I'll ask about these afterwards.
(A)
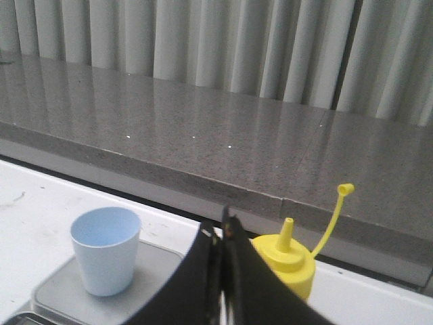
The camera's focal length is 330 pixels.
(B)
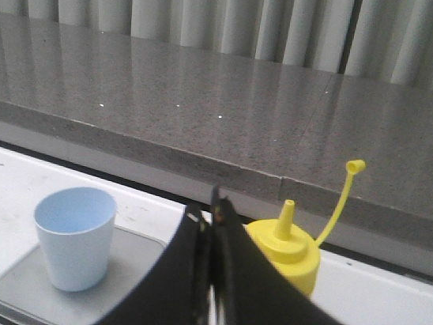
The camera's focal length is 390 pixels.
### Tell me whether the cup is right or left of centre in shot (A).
left

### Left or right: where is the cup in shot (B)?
left

